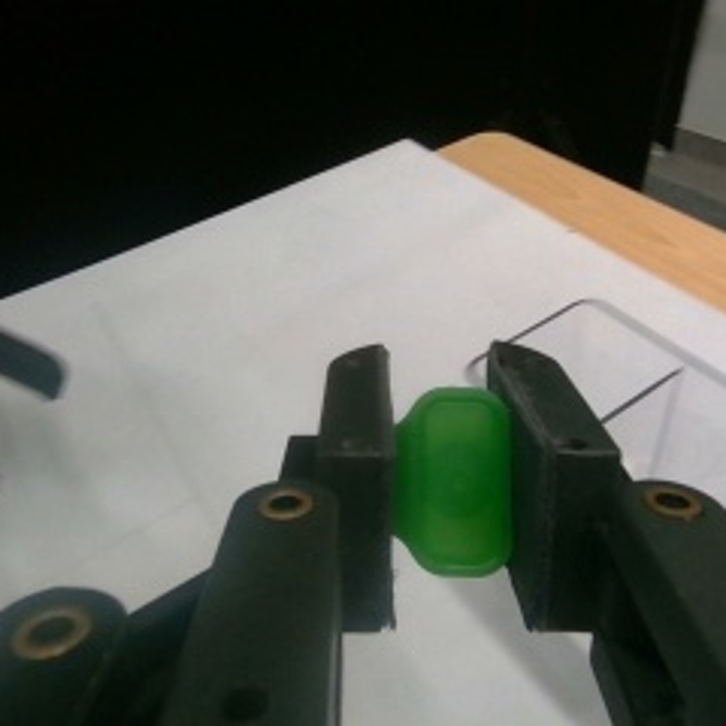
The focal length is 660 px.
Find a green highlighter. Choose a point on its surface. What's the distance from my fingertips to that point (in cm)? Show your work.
Where the fingertips would meet: pixel (431, 413), depth: about 11.2 cm
Green highlighter: pixel (455, 428), depth: about 9.0 cm
Forward = object depth - fingertip depth = 9.0 - 11.2 = -2.2 cm
Right of the fingertips: about 0.2 cm
Down from the fingertips: about 0.0 cm
Straight-line distance = sqrt(forward^2 + right^2 + down^2) = sqrt((-2.2)^2 + 0.2^2 + 0.0^2) = 2.2 cm
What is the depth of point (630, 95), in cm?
129.4
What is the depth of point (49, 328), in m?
0.426
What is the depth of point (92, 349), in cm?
40.8
